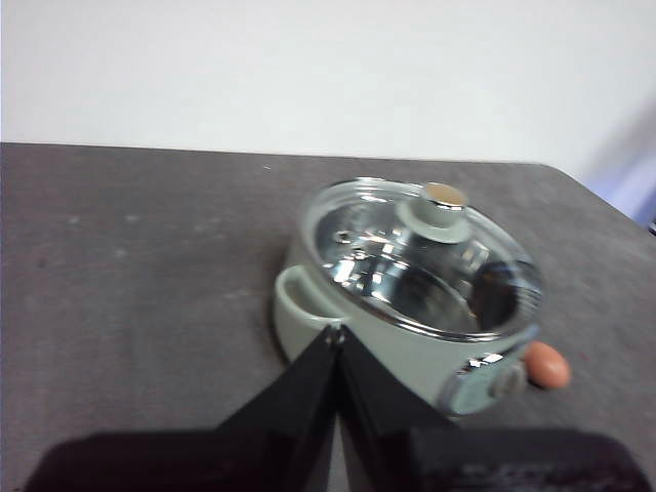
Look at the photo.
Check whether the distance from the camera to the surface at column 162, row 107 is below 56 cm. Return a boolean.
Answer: False
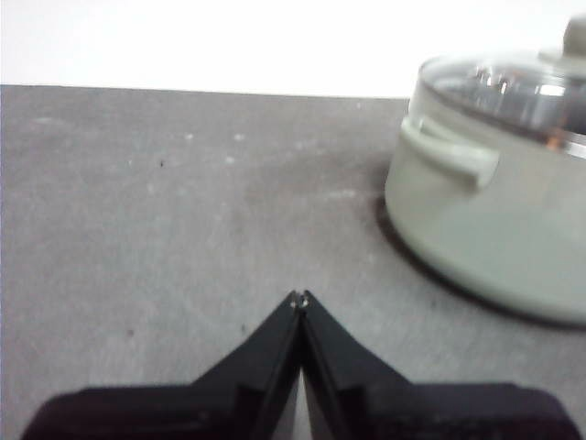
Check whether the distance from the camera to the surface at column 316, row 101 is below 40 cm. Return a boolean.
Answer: False
